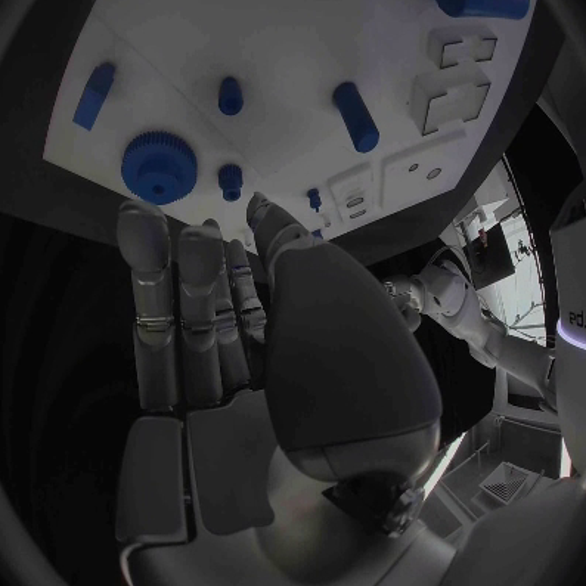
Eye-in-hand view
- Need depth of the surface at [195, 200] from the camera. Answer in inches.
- roughly 7.1 in
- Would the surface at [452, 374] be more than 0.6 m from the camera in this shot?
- yes
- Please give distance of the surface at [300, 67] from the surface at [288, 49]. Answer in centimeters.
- roughly 1.2 cm
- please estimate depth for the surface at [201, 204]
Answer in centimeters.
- roughly 18.8 cm
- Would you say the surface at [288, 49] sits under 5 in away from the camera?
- yes
